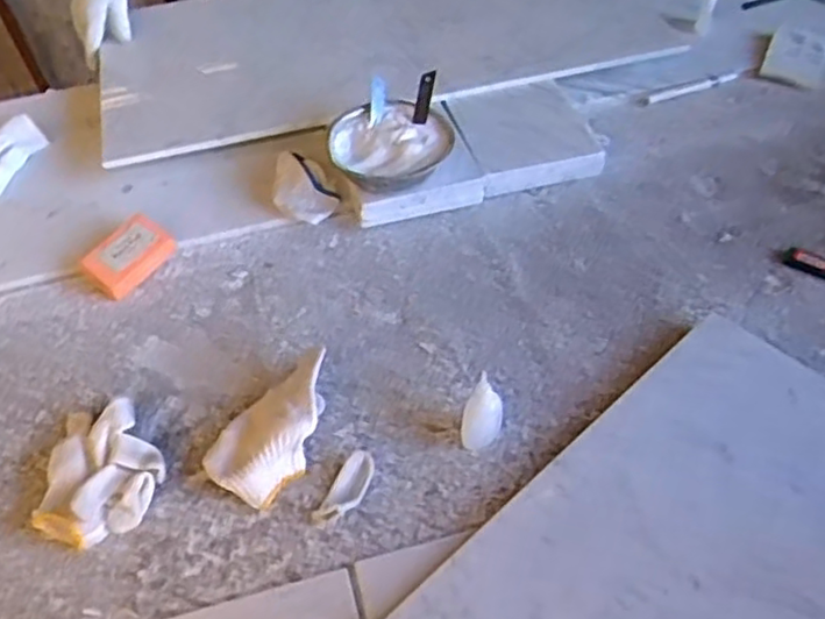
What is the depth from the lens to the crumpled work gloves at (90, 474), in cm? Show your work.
Edges: (130, 399), (60, 543)
Physical size across the line of sight ≈ 14.4 cm
Size in pixels = √((130 − 60)² + (543 − 399)²) = 160 px
Focal length ≈ 790 px
Depth = focal length × physical size / size in pixels = 790 × 14.4 / 160 = 71.1 cm
